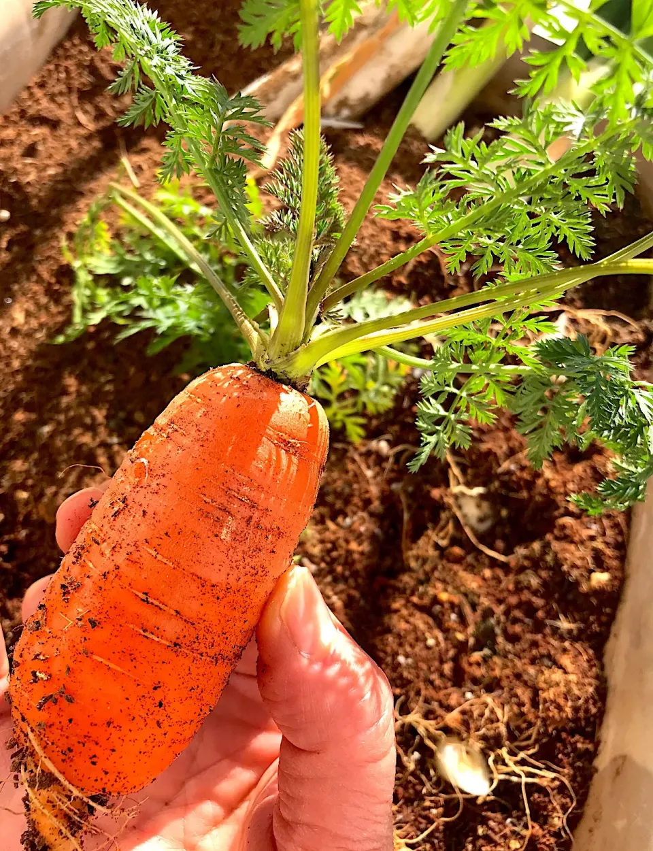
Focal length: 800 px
the small white pebble in soil near (463, 766) est. width (mm) = 11
the small white pebble in soil near (463, 766) real-world length (mm) = 18
